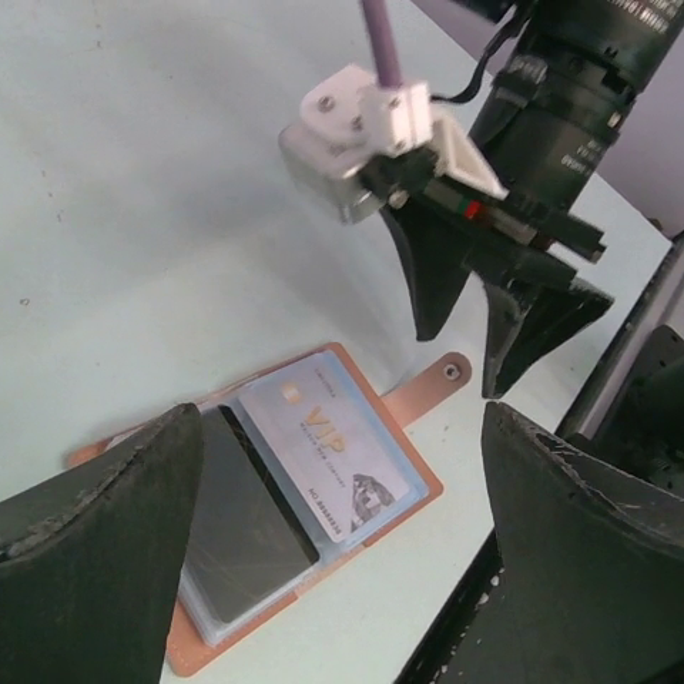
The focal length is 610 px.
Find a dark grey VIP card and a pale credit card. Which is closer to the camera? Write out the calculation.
Dark grey VIP card: at (250, 552), depth ~ 26.6 cm
Pale credit card: at (325, 441), depth ~ 31.0 cm
Comparison: 26.6 < 31.0
Answer: dark grey VIP card
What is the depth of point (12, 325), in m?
0.285
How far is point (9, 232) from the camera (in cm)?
30.9
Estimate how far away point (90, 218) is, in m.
0.334
